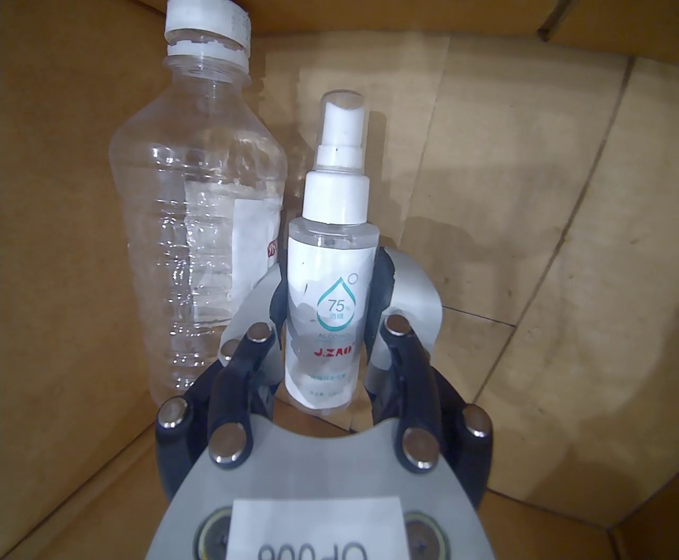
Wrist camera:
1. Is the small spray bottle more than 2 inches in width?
No
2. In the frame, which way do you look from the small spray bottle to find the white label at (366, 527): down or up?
Down
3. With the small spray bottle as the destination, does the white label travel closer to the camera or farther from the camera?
Farther
